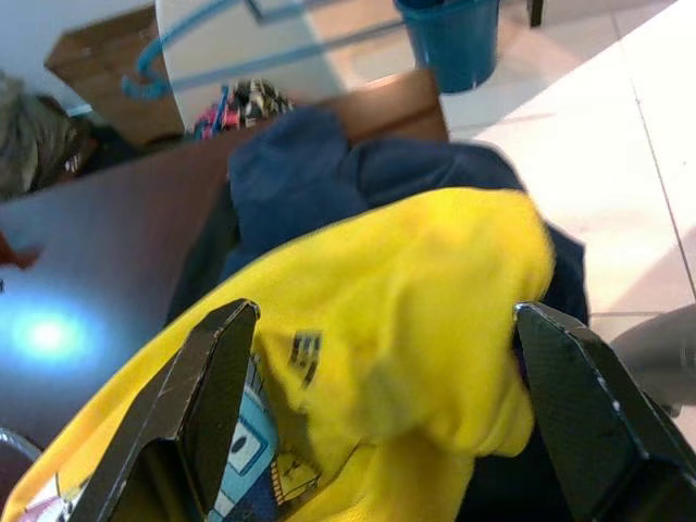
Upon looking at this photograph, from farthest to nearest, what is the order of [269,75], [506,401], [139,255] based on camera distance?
[269,75] > [139,255] > [506,401]

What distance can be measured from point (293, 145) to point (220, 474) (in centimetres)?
30.4

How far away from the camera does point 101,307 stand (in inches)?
15.39

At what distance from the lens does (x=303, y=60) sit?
0.62m

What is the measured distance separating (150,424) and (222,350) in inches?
0.84

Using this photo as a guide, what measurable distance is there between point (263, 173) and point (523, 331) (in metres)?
0.27

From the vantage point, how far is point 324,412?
0.398 feet

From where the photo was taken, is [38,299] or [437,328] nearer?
[437,328]

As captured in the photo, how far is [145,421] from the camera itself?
0.224ft

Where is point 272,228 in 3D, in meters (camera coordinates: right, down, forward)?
(-0.054, -0.021, 0.300)

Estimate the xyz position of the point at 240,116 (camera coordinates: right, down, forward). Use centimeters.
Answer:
(-16.4, -21.1, 65.1)

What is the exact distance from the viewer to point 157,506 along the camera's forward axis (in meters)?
0.07

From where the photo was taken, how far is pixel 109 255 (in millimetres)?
421

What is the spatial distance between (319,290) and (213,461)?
6.3cm

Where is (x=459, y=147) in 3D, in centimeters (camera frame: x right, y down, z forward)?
(7.1, -7.5, 29.4)

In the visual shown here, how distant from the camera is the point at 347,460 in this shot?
0.13m

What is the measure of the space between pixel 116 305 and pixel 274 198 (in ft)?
0.62

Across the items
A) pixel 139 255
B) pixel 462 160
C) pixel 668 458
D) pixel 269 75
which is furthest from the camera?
pixel 269 75

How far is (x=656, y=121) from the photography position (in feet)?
3.61

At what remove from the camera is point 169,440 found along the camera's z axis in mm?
66

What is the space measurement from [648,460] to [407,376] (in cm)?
5.5

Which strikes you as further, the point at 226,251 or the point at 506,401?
the point at 226,251

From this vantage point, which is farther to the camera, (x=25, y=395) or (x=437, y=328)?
(x=25, y=395)
